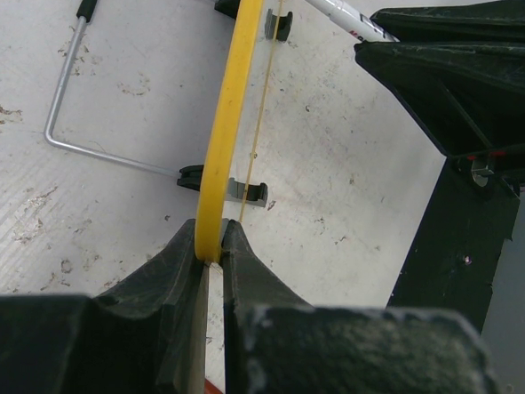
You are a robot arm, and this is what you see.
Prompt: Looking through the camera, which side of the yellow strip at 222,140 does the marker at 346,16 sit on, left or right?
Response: right

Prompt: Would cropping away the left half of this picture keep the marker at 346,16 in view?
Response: yes

